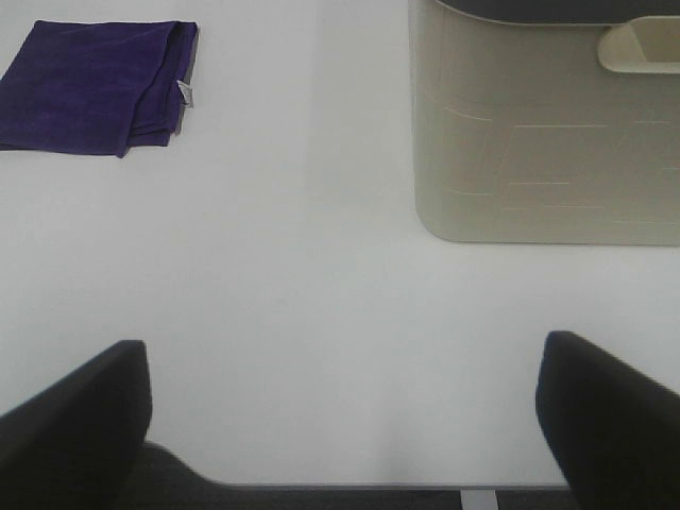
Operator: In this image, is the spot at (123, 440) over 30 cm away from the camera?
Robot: No
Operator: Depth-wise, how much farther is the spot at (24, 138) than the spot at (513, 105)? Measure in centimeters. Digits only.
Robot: 19.1
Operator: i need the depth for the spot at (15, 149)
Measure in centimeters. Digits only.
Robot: 45.9
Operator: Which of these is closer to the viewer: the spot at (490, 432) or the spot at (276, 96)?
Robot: spot at (490, 432)
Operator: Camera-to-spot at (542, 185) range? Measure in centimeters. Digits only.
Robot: 32.4
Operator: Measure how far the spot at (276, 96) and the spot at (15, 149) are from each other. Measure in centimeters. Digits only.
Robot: 22.8
